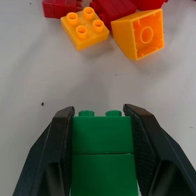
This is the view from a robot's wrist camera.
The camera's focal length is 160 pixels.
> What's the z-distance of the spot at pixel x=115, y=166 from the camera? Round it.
7 cm
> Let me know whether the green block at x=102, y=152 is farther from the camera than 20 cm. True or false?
false
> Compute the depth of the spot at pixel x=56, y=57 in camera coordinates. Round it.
15 cm
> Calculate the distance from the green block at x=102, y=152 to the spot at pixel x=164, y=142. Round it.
3 cm
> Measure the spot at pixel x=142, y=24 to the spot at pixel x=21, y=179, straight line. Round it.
13 cm
